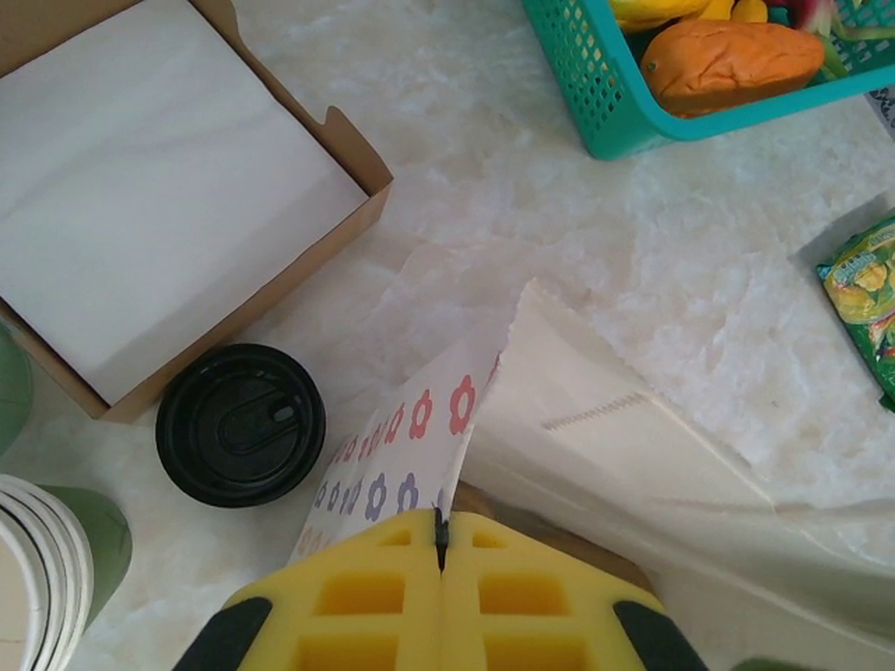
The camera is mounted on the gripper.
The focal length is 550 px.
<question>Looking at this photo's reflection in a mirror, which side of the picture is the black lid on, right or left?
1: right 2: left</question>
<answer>1</answer>
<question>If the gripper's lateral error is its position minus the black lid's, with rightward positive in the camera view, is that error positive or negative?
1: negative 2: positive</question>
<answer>2</answer>
